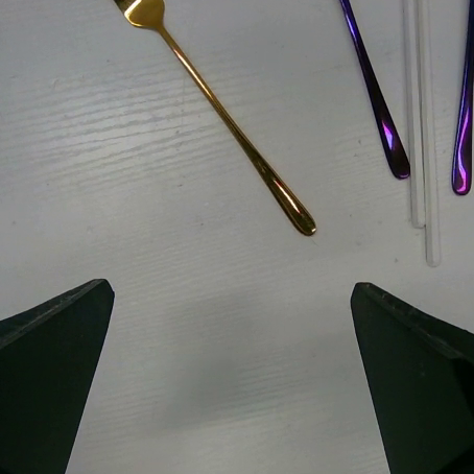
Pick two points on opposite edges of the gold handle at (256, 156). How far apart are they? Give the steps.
Physical span ≈ 15.0 cm
Endpoints: (161, 26), (313, 234)
Apparent span = √((313 − 161)² + (234 − 26)²) = 258 px
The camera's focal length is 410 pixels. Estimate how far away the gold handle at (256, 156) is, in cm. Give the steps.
Distance = focal length × physical span ÷ apparent span = 410 × 15.0 ÷ 258 = 23.8 cm
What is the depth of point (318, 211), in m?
0.243
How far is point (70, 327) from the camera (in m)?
0.116
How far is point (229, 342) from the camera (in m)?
0.247
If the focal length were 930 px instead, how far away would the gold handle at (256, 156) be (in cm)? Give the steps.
Distance = focal length × physical span ÷ apparent span = 930 × 15.0 ÷ 258 = 54.1 cm
